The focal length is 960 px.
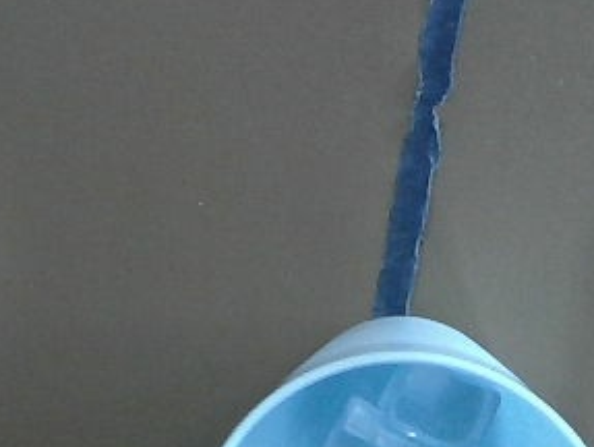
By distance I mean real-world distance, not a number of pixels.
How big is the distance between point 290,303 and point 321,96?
55mm

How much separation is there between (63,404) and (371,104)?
116mm

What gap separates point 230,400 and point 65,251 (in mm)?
60

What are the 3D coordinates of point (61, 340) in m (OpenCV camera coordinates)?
(-0.064, 0.031, 0.263)

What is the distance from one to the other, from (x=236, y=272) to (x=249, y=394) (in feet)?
0.107

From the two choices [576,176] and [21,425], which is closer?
[576,176]

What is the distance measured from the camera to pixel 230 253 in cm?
25.5

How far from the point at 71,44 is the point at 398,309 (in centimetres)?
11.2

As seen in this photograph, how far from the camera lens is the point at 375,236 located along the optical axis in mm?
250

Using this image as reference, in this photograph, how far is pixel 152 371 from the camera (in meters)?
0.261

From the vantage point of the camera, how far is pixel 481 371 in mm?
167

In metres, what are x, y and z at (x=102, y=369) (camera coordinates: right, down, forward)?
(-0.052, 0.039, 0.263)

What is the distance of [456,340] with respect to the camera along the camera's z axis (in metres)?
0.220

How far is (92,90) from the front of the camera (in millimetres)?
255

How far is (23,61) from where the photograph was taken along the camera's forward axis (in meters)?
0.256

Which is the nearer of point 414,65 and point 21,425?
point 414,65

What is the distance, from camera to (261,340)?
0.842ft

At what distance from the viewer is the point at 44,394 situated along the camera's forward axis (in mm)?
265

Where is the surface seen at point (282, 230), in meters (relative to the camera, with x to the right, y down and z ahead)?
(-0.004, 0.002, 0.253)

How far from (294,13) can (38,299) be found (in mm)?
103
